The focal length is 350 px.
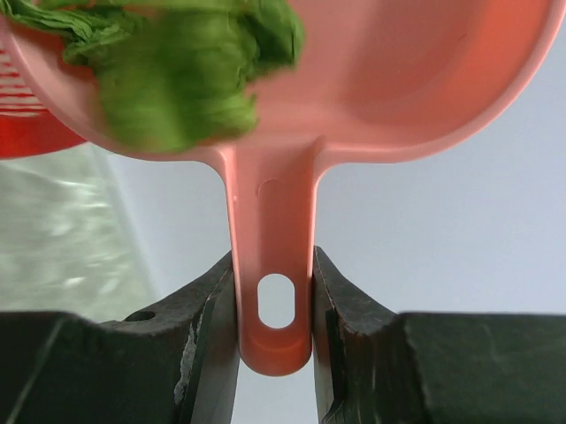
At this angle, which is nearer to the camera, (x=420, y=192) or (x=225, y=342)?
(x=225, y=342)

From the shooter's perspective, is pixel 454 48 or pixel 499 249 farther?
pixel 499 249

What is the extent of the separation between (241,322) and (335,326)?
62 millimetres

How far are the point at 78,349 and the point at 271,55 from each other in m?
0.09

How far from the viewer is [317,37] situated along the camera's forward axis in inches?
4.22

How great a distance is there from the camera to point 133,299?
47.4 cm

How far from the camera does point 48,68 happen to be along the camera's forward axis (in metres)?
0.09

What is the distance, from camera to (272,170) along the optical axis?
10.3 centimetres

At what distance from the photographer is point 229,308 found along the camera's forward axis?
4.07 inches

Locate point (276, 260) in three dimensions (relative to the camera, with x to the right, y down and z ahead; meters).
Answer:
(-0.004, 0.016, 0.112)

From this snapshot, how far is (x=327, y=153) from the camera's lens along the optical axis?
0.10 meters

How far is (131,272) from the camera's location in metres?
0.48

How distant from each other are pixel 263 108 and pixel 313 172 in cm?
3.0

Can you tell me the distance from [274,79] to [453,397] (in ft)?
0.34

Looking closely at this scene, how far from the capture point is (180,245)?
0.50 metres

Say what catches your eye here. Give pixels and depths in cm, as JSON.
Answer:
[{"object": "pink dustpan", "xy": [389, 79], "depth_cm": 10.9}]

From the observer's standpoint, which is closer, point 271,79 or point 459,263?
point 271,79

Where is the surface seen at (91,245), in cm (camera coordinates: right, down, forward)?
(-23.5, 4.1, 40.9)
